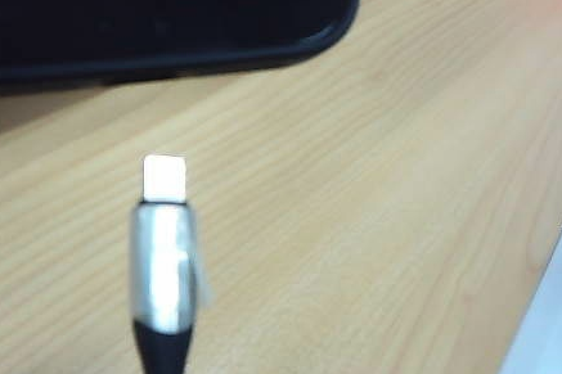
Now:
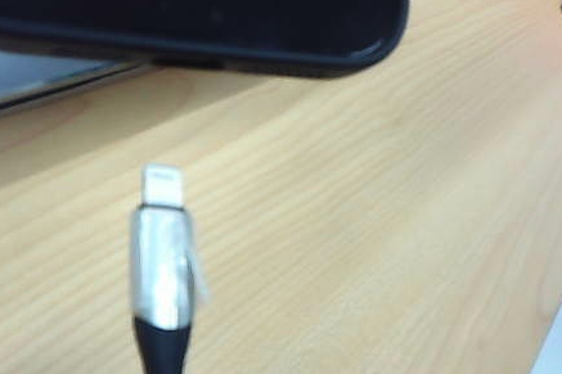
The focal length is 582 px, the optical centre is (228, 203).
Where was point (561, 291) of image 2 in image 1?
[552, 240]
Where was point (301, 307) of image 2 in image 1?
[276, 268]
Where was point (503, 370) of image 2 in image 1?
[491, 323]
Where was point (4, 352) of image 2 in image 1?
out of view
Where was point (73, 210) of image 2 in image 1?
[27, 176]
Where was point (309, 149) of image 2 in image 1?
[281, 107]
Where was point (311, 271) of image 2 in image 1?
[286, 231]
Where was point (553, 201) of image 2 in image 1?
[542, 151]
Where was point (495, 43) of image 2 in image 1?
out of view
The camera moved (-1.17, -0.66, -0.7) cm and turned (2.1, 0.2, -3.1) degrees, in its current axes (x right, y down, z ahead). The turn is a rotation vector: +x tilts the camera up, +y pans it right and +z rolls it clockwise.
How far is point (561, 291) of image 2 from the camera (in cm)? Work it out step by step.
Match in image 1: (552, 240)
Lens distortion: small
With the camera's turn undone = (552, 240) rotated by (-2.1, -0.2, 3.1) degrees = (547, 279)
Shift in x = 547 − 561 = -14 px
Pixels from centre = 547 − 228 = 319 px
Depth = (focal length × move right − pixels from centre × move ahead) / shift = (582 × (-1.17) − 319 × (-0.7)) / (-14) = (-680.94 − (-223.3)) / (-14) = -457.64 / (-14) = 32.7 cm
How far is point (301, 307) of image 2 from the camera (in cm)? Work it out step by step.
Match in image 1: (276, 268)
Lens distortion: small
With the camera's turn undone = (276, 268) rotated by (-2.1, -0.2, 3.1) degrees = (270, 292)
Shift in x = 270 − 301 = -31 px
Pixels from centre = 270 − 228 = 42 px
Depth = (focal length × move right − pixels from centre × move ahead) / shift = (582 × (-1.17) − 42 × (-0.7)) / (-31) = (-680.94 − (-29.4)) / (-31) = -651.54 / (-31) = 21.0 cm
